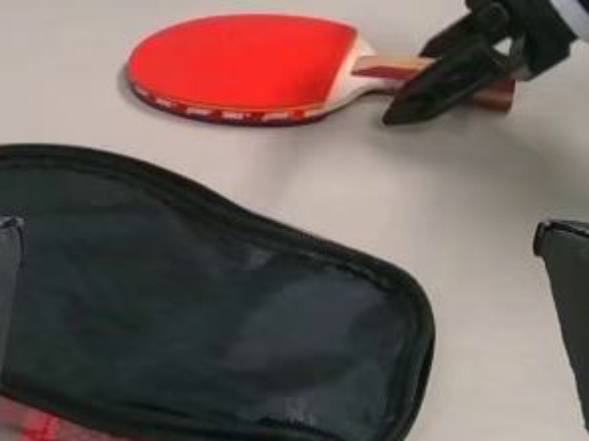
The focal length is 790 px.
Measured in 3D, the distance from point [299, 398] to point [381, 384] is 3.1 cm.
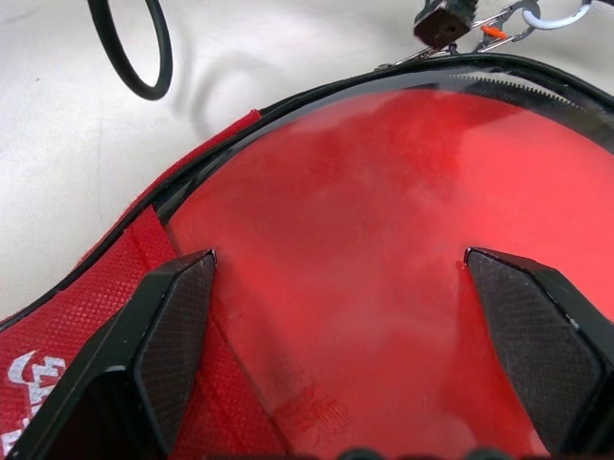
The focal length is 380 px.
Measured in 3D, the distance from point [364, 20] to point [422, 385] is 15.7 cm.
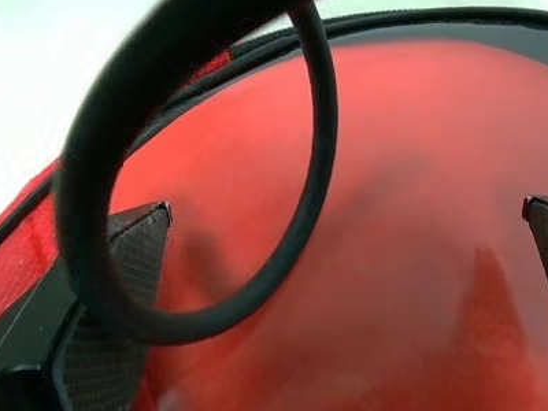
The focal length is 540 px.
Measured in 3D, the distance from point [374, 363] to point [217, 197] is 4.3 cm.
